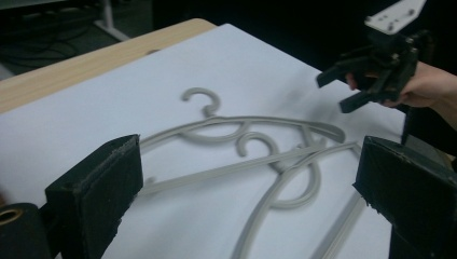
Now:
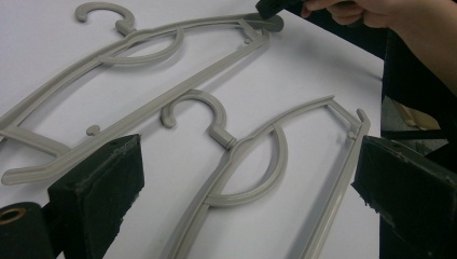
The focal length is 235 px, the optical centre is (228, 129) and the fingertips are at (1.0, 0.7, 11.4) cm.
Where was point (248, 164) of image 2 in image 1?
[293, 184]
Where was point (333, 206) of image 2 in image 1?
[353, 216]
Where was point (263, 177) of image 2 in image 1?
[304, 193]
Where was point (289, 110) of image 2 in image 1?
[323, 149]
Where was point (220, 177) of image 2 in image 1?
[277, 188]
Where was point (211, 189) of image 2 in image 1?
[271, 195]
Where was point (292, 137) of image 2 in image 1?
[325, 169]
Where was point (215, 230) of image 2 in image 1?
[271, 224]
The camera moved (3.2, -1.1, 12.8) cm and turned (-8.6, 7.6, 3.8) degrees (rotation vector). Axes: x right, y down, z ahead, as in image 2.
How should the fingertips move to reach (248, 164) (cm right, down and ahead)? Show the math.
Match in image 1: (293, 184)
Lens distortion: small
Without the rotation = (293, 184) rotated by (8.6, -7.6, -3.8) degrees = (262, 144)
Disparity in y = 144 - 164 = -20 px
Pixels from centre = 144 - 129 = 15 px
Depth = (focal length * move down - pixels from centre * move ahead) / disparity = (235 * (-1.1) - 15 * 12.8) / (-20) = (-258.5 - 192) / (-20) = -450.5 / (-20) = 22.5 cm
Right of the camera = (x - centre x) * depth / focal length = (248 - 228) * 22.5 / 235 = 1.9 cm
Down from the camera = (y - centre y) * depth / focal length = (164 - 129) * 22.5 / 235 = 3.4 cm
Offset = (right, down, depth) - fingertips = (1.9, 3.4, 22.5) - (1.0, 0.7, 11.4) = (0.9, 2.7, 11.1) cm
Is that point where the fingertips would close? no
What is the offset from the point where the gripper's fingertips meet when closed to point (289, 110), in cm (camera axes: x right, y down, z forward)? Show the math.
Match in image 1: (323, 149)
Lens distortion: small
Without the rotation = (323, 149) rotated by (8.6, -7.6, -3.8) degrees = (288, 108)
Disparity in y = 108 - 110 = -2 px, too small to triangulate
Estimated depth: about 27.6 cm
Right of the camera = (x - centre x) * depth / focal length = (289 - 228) * 27.6 / 235 = 7.2 cm
Down from the camera = (y - centre y) * depth / focal length = (110 - 129) * 27.6 / 235 = -2.2 cm
Offset = (right, down, depth) - fingertips = (7.2, -2.2, 27.6) - (1.0, 0.7, 11.4) = (6.2, -2.9, 16.2) cm
Is that point where the fingertips would close? no
